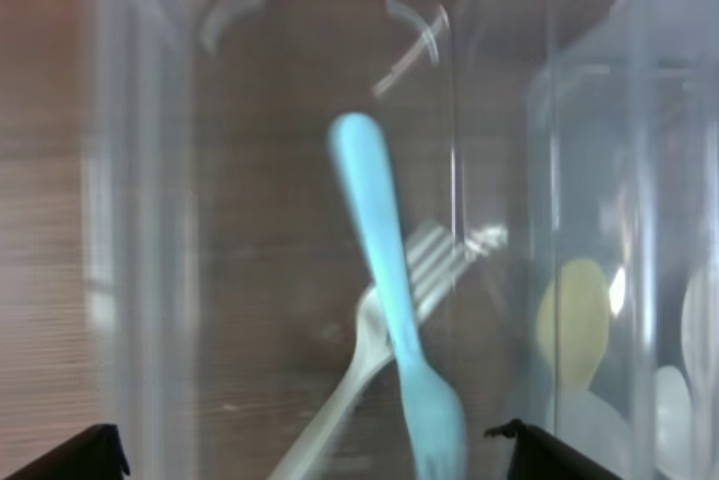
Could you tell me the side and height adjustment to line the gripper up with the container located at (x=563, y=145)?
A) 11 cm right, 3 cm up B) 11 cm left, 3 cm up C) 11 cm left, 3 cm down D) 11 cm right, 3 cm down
A
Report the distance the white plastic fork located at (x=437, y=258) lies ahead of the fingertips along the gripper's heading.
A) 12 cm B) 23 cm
A
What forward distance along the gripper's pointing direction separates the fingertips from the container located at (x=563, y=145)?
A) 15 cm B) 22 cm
A
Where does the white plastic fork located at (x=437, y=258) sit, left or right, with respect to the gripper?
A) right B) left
A
